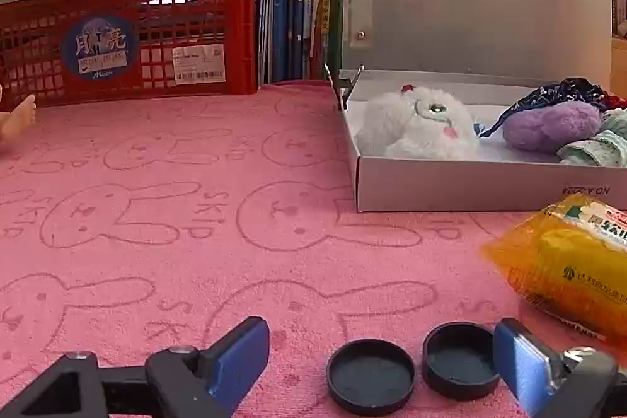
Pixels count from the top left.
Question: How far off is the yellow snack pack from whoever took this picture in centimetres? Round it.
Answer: 18 cm

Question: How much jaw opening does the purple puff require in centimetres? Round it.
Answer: 4 cm

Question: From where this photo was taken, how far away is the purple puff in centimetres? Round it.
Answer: 34 cm

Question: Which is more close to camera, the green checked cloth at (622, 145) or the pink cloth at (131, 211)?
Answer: the pink cloth

